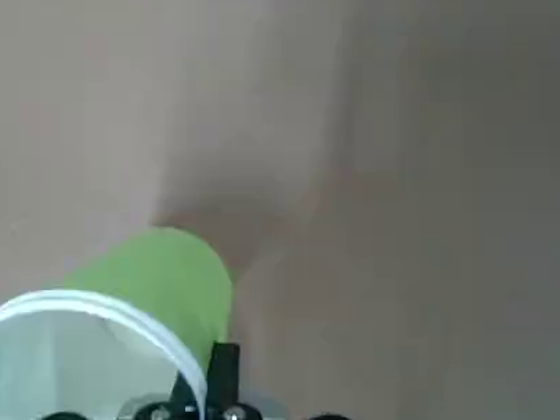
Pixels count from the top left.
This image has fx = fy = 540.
Operator: Tell me the distance from the viewpoint to the yellow-green cup at x=82, y=336.
Robot: about 0.174 meters
Operator: Tell me the distance from the viewpoint to the point at x=311, y=409.
Robot: about 0.254 meters
Operator: Tell me the distance from the viewpoint to the point at x=86, y=348.
Robot: about 0.173 meters
Operator: Tell me the distance from the viewpoint to the point at x=533, y=270.
Robot: about 0.252 meters
